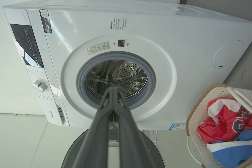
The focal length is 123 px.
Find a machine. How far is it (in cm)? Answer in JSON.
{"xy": [177, 45], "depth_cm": 40.6}
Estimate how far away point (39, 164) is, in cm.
108.8
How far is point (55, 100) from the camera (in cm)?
58.8
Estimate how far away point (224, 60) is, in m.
0.44
